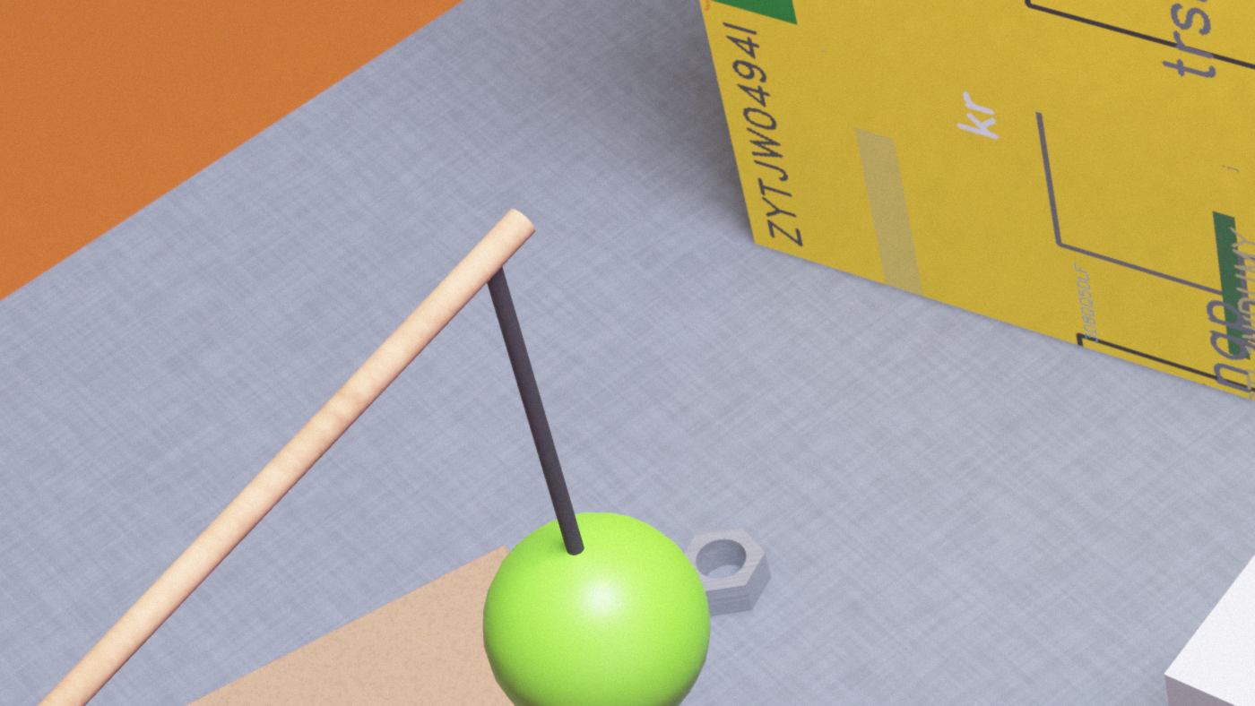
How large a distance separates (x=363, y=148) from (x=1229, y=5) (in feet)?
1.01

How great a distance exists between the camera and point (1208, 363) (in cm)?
106.8

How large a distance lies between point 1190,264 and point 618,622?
356mm

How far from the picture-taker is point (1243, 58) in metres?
0.98

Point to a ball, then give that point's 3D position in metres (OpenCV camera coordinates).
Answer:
(597, 617), at (-0.005, 0.045, 0.723)

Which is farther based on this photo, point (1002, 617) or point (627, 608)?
point (1002, 617)

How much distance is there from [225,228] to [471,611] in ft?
0.73

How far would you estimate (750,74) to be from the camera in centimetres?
108.6

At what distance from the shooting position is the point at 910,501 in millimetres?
1068

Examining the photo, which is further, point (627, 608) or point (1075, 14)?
point (1075, 14)

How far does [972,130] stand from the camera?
1.05 meters

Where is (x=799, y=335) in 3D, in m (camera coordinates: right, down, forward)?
(0.045, -0.005, 1.114)

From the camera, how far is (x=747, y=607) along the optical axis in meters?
1.05

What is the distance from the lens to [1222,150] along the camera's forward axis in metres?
1.01

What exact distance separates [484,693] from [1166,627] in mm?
171

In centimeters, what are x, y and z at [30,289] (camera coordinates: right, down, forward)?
(-16.5, -1.8, 117.9)

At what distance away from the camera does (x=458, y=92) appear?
1.20 meters

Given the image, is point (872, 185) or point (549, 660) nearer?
point (549, 660)
